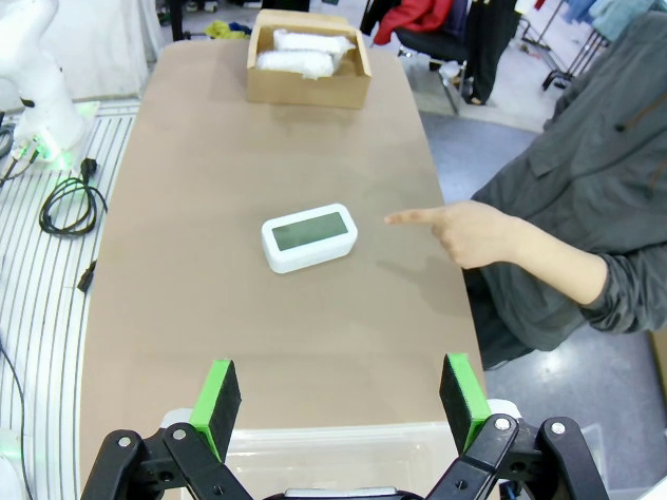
- larger camera distance pixel (304,343) or pixel (153,167): pixel (153,167)
- camera-nearest of pixel (359,97) and pixel (330,422): pixel (330,422)
- more distant: pixel (551,60) or pixel (53,325): pixel (551,60)
- pixel (566,69) distance from viewpoint: 114 inches
- real distance pixel (330,422) to pixel (551,60): 150 inches
